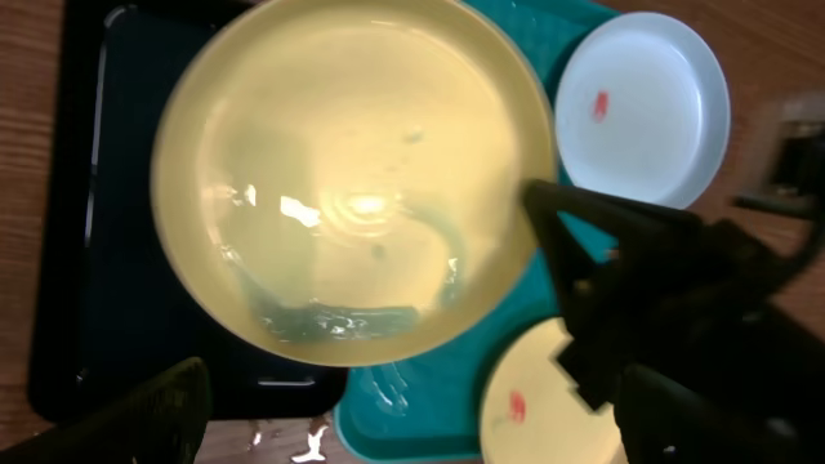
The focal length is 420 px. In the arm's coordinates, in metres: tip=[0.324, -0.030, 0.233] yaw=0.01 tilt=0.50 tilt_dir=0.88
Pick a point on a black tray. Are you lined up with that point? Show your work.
Black tray: pixel (92, 258)
Going straight down, the gripper lands at: (326, 276)
Error right in the picture ~ -0.140 m
Error up in the picture ~ 0.001 m
Picture right, in the arm's axes = (cos(yaw), sin(yaw)) = (cos(0.01), sin(0.01)) = (1.000, 0.010)
Picture up, in the arm's axes = (-sin(yaw), cos(yaw)) = (-0.010, 1.000)
Move = error right * picture right + error up * picture up = -0.140 * (1.000, 0.010) + 0.001 * (-0.010, 1.000) = (-0.140, 0.000) m
New position = tip + move = (0.324, -0.030) + (-0.140, 0.000) = (0.184, -0.030) m
Distance to move = sqrt((-0.140)**2 + 0.000**2) = 0.140 m
Lined up (within 0.02 m)? 0.140 >= 0.02, so no
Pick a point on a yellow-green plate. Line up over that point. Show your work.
Yellow-green plate: pixel (348, 181)
Going straight down, the gripper lands at: (326, 276)
Error right in the picture ~ 0.010 m
Error up in the picture ~ 0.051 m
Picture right, in the arm's axes = (cos(yaw), sin(yaw)) = (cos(0.01), sin(0.01)) = (1.000, 0.010)
Picture up, in the arm's axes = (-sin(yaw), cos(yaw)) = (-0.010, 1.000)
Move = error right * picture right + error up * picture up = 0.010 * (1.000, 0.010) + 0.051 * (-0.010, 1.000) = (0.009, 0.051) m
New position = tip + move = (0.324, -0.030) + (0.009, 0.051) = (0.333, 0.021) m
Distance to move = sqrt(0.009**2 + 0.051**2) = 0.052 m
Lined up to begin with (within 0.02 m)? 0.052 >= 0.02, so no
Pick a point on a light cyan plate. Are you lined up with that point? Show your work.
Light cyan plate: pixel (642, 110)
Going straight down, the gripper lands at: (326, 276)
Error right in the picture ~ 0.312 m
Error up in the picture ~ 0.130 m
Picture right, in the arm's axes = (cos(yaw), sin(yaw)) = (cos(0.01), sin(0.01)) = (1.000, 0.010)
Picture up, in the arm's axes = (-sin(yaw), cos(yaw)) = (-0.010, 1.000)
Move = error right * picture right + error up * picture up = 0.312 * (1.000, 0.010) + 0.130 * (-0.010, 1.000) = (0.311, 0.133) m
New position = tip + move = (0.324, -0.030) + (0.311, 0.133) = (0.635, 0.103) m
Distance to move = sqrt(0.311**2 + 0.133**2) = 0.338 m
Lined up (within 0.02 m)? 0.338 >= 0.02, so no
